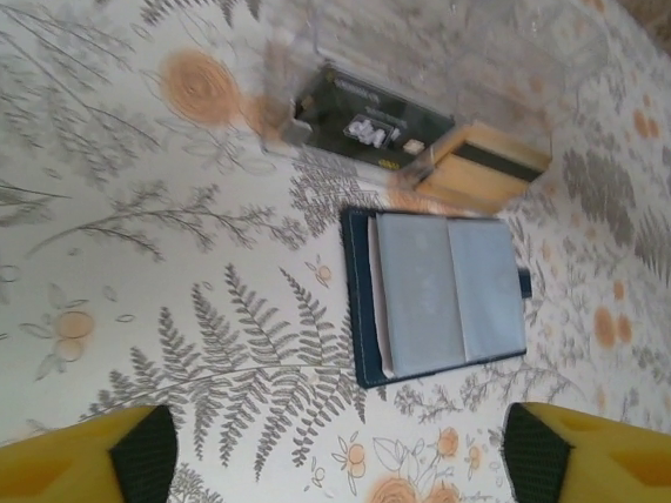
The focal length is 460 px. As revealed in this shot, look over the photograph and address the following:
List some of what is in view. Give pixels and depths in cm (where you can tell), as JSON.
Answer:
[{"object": "clear box", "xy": [421, 46]}, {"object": "open card holder", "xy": [438, 293], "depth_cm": 29.0}]

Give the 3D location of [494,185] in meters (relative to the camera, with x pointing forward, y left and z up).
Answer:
(0.314, -0.108, 0.045)

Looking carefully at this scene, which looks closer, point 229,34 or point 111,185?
point 111,185

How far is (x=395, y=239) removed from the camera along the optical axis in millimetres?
277

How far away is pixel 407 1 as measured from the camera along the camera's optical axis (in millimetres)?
346

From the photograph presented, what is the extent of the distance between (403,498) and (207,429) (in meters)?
0.127

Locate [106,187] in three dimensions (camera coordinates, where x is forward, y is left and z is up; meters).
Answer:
(0.198, 0.100, 0.028)

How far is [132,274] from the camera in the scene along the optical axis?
0.197 m

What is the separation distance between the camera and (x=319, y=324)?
9.75 inches

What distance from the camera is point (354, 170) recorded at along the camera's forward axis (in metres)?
0.283

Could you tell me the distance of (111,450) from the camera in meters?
0.071

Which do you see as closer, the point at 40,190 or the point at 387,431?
the point at 40,190

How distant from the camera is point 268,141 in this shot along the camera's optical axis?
25.1cm

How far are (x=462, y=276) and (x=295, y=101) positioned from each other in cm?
15.9

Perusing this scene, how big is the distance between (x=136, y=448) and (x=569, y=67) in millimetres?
547

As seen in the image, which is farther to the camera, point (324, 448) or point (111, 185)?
point (324, 448)

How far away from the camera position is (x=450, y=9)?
1.239 feet

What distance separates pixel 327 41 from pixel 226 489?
0.850 ft
